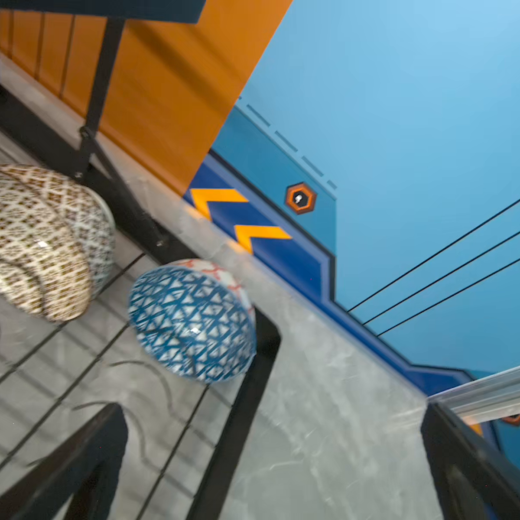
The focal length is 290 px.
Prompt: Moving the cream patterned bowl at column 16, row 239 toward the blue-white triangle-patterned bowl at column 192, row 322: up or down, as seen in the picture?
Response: down

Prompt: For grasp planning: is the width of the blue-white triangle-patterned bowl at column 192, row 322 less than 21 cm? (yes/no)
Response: yes

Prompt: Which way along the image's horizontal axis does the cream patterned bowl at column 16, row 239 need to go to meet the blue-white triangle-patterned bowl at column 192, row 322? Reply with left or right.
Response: right

